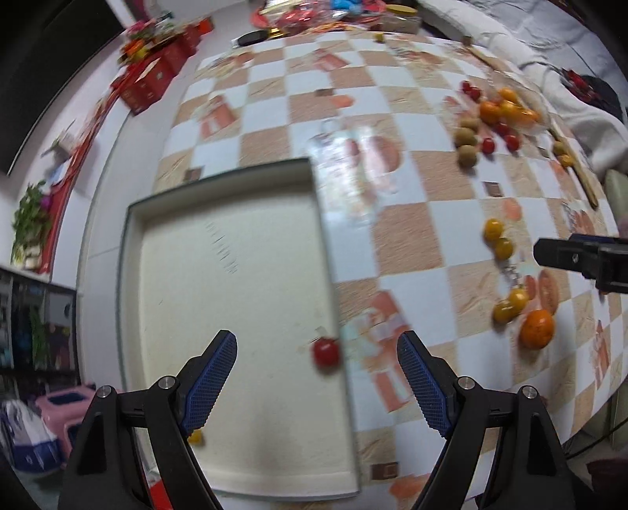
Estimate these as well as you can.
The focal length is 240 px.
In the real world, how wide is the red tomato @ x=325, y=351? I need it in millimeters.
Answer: 20 millimeters
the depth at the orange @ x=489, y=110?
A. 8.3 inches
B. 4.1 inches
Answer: A.
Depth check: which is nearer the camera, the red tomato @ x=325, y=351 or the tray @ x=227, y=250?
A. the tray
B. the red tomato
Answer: B.
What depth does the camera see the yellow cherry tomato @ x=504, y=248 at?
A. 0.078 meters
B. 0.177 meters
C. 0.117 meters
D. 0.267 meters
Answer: B.
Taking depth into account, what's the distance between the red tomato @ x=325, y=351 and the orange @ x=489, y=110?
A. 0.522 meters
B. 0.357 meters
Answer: B.
